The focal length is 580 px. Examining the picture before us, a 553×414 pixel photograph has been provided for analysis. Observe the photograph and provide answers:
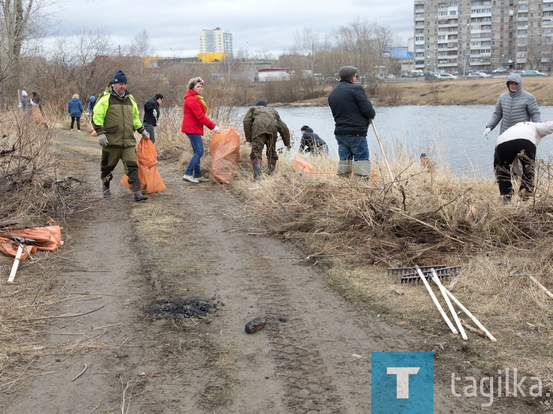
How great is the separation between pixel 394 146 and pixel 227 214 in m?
3.31

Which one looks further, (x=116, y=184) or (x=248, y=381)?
(x=116, y=184)

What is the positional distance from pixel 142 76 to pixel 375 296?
27599 millimetres

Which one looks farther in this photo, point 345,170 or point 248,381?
point 345,170

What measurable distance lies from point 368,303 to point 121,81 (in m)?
4.70

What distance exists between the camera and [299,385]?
3281mm

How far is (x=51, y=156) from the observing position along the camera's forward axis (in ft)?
29.2

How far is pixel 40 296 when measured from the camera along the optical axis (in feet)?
15.1

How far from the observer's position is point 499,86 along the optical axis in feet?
151

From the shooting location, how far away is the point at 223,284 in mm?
4911

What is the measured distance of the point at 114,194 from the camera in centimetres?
868

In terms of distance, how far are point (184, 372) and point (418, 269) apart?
2.17m

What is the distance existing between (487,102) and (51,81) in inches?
1186

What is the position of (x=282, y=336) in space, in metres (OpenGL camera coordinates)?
(0.04, -0.87, -3.91)

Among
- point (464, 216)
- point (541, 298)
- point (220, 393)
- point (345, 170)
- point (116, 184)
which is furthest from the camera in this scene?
point (116, 184)

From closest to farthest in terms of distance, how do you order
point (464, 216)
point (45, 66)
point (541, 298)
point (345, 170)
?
point (541, 298), point (464, 216), point (345, 170), point (45, 66)

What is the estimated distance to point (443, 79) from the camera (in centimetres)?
6615

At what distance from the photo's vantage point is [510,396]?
3.13m

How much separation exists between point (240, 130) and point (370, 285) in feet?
29.1

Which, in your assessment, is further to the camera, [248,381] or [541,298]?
[541,298]

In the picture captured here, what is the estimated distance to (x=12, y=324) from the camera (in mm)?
4039

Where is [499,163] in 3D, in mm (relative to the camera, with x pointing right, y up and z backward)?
(2483, 482, -6495)

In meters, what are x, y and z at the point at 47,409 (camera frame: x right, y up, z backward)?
(-1.20, -1.06, -3.06)
